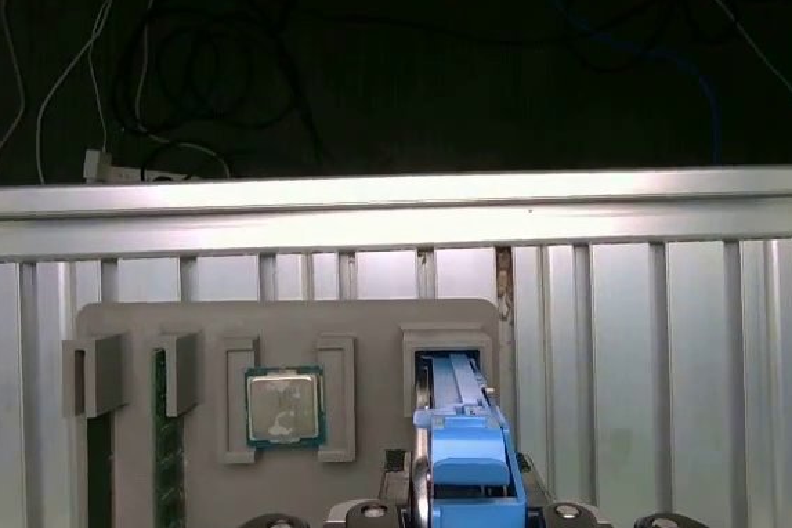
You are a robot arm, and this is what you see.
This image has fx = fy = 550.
The grey holder plate located at (365,324) and the processor chip located at (282,407) sit about 0.055 metres from each other.
The disk located at (469,472) and the green memory stick located at (165,472) sit about 0.189 metres from each other.
The estimated width of the processor chip is 0.037 metres.
Between the green memory stick and the disk, the nearer to the camera turns out to be the disk.
The distance from the camera to the processor chip is 0.255 metres.
